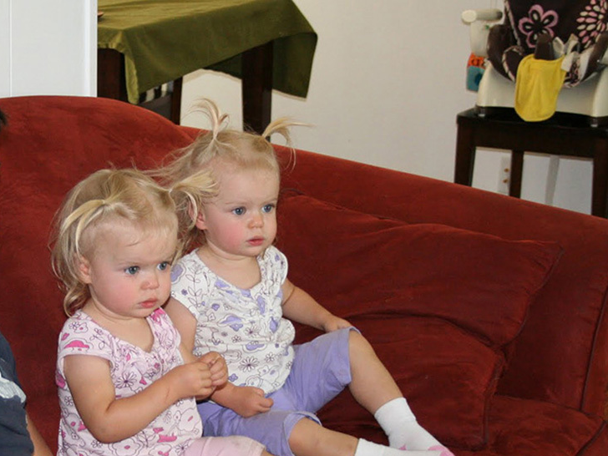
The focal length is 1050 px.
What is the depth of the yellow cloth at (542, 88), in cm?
385.5
